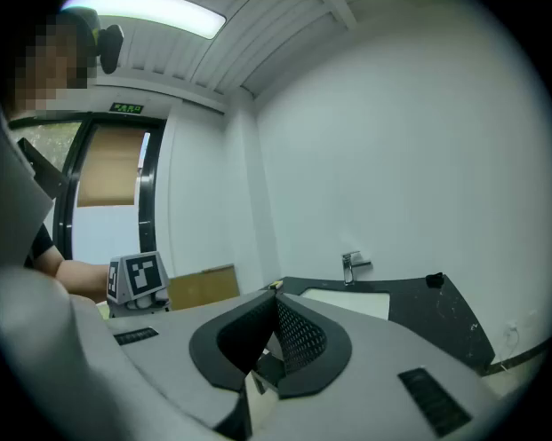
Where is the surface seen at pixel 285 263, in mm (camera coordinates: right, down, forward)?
(82, 365, 1092)

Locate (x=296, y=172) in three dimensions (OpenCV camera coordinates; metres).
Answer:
(0.156, -0.368, 0.992)

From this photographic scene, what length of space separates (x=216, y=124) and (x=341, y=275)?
1966 mm

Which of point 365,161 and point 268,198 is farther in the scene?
point 268,198

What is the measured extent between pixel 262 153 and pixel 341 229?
100.4 centimetres

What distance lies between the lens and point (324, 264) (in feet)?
2.826

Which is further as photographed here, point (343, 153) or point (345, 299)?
point (343, 153)

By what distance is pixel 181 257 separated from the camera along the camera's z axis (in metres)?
0.914

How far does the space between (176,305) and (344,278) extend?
3.807 feet

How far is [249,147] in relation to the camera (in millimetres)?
1150

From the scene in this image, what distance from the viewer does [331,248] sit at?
2.725 feet

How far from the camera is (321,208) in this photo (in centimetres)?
87.1

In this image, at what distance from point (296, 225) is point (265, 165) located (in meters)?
0.653

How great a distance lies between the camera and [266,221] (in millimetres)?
1118

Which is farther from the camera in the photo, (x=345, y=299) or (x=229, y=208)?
(x=229, y=208)

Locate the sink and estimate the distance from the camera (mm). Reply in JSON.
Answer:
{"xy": [356, 303], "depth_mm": 515}

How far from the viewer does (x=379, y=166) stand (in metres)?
0.615

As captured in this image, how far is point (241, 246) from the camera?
3.748 feet
